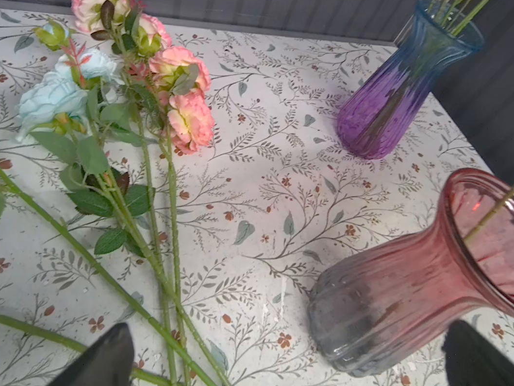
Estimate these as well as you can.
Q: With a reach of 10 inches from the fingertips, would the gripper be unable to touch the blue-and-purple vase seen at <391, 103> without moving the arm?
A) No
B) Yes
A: B
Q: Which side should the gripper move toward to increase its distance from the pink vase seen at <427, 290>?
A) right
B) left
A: B
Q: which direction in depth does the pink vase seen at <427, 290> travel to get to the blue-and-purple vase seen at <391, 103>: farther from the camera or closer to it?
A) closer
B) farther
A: B
